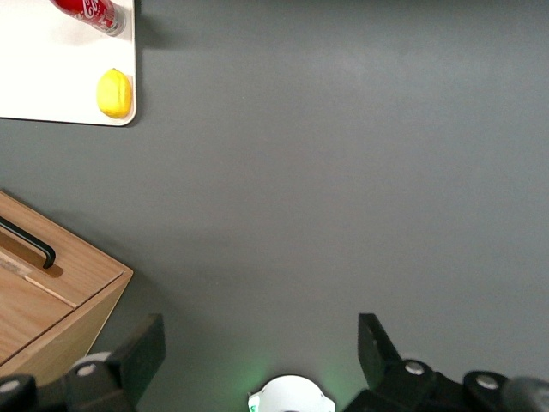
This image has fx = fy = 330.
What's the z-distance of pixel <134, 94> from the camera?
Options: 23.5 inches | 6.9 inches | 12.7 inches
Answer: 23.5 inches
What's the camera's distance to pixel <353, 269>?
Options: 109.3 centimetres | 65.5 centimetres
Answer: 65.5 centimetres
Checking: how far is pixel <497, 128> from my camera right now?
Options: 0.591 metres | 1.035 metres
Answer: 0.591 metres
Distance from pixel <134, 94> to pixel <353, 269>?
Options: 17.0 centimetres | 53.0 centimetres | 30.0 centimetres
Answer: 53.0 centimetres
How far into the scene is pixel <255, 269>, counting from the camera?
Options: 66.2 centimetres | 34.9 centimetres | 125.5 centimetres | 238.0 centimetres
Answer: 66.2 centimetres
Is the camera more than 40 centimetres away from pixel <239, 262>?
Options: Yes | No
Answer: Yes
